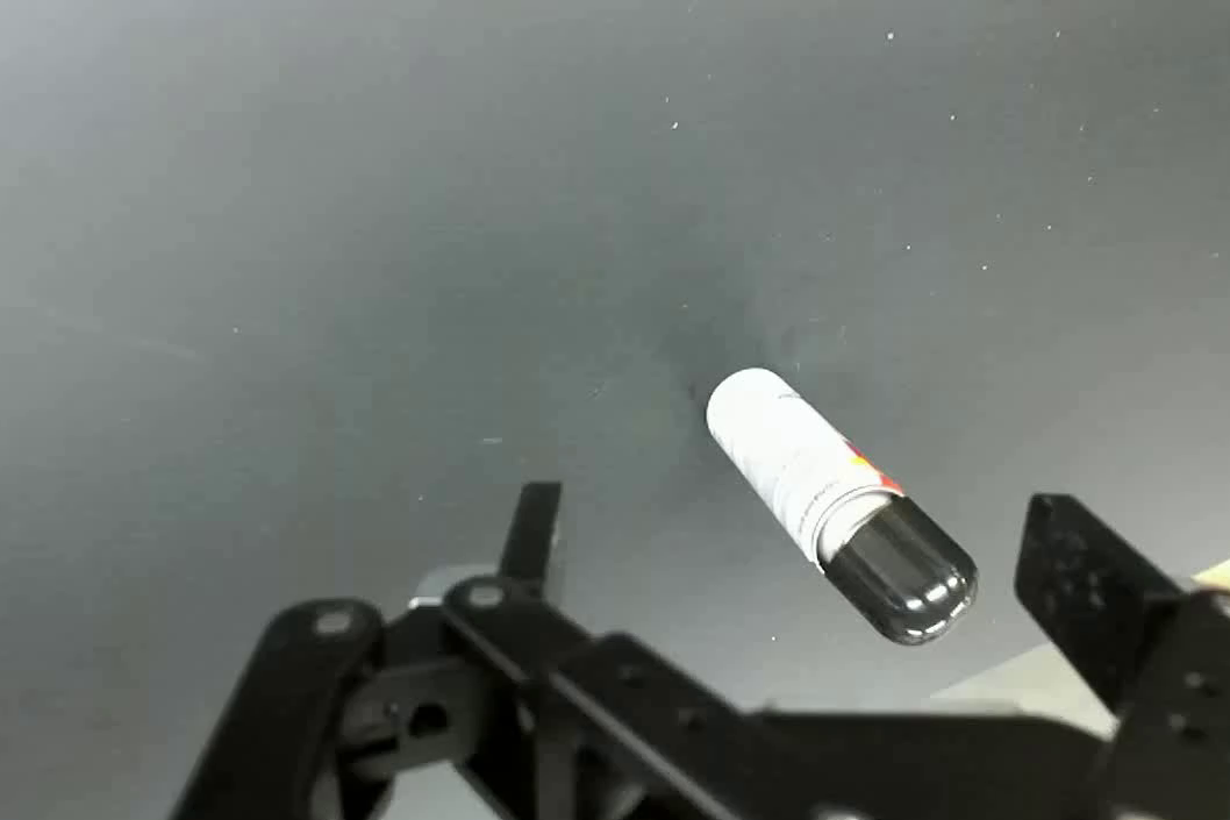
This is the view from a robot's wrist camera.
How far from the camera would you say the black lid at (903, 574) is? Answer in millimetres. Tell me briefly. Along the camera's viewing axis, the black lid at (903, 574) is 361 mm out.
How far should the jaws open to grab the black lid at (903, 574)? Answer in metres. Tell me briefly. The estimated width of the black lid at (903, 574) is 0.054 m.
